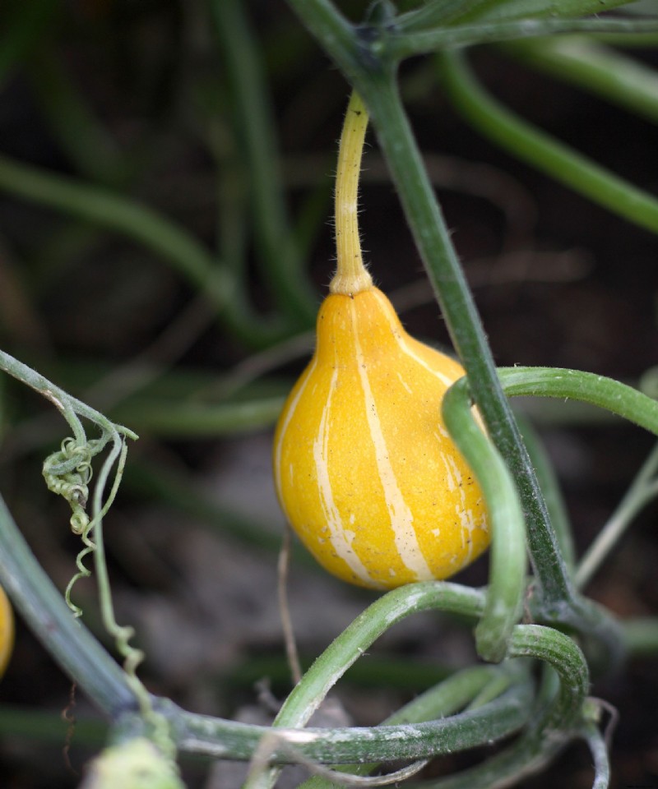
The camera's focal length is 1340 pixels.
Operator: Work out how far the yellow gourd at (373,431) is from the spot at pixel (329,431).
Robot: 0.014 m
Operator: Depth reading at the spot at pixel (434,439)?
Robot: 0.390 m
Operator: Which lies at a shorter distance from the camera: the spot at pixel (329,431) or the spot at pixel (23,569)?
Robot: the spot at pixel (23,569)
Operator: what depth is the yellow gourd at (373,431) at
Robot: 0.389 m
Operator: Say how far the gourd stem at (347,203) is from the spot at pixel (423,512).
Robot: 0.093 m
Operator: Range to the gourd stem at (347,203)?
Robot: 0.383 m
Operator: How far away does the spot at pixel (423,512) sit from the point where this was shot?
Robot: 0.391 m
